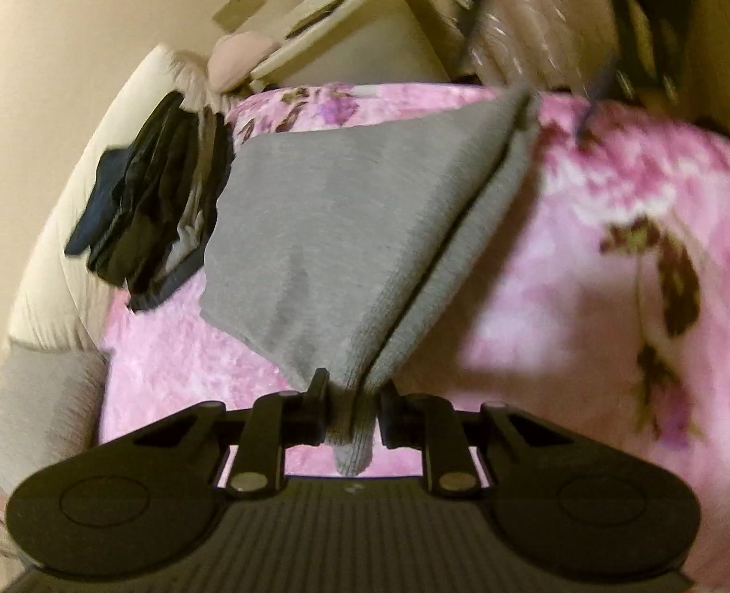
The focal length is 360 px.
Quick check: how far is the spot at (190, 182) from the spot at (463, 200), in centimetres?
45.9 centimetres.

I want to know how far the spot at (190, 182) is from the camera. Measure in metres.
0.475 metres.

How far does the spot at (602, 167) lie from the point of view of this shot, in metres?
0.174 metres.

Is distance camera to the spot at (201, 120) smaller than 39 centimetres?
No.

